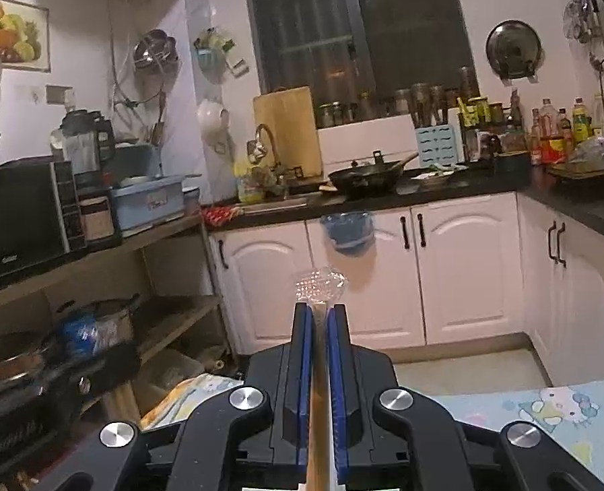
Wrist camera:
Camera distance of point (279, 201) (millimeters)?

1925

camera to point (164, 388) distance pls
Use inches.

51.1

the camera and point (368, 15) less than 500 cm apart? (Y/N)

Y

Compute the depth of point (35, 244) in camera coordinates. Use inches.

35.8

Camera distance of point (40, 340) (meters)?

0.873

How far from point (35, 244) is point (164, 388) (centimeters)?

65.7

